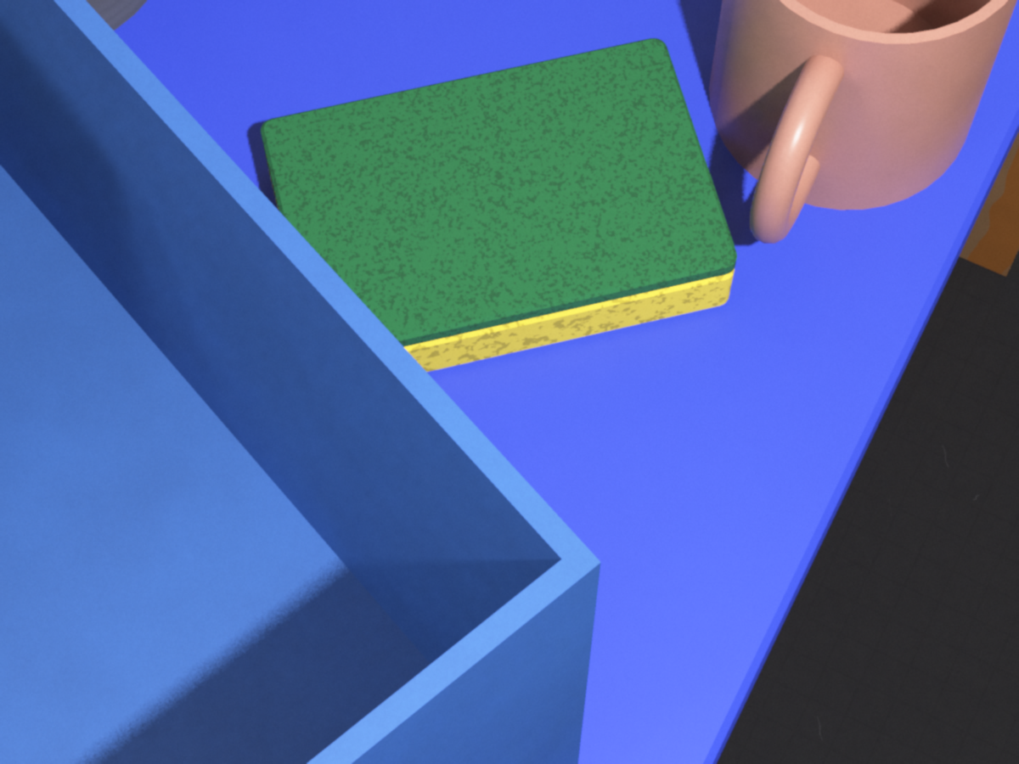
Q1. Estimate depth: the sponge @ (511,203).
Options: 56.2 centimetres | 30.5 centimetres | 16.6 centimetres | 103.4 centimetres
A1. 56.2 centimetres

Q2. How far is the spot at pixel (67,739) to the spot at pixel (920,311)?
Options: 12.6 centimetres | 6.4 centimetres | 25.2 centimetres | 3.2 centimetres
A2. 25.2 centimetres

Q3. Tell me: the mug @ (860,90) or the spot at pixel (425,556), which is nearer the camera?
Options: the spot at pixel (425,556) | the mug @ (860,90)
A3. the spot at pixel (425,556)

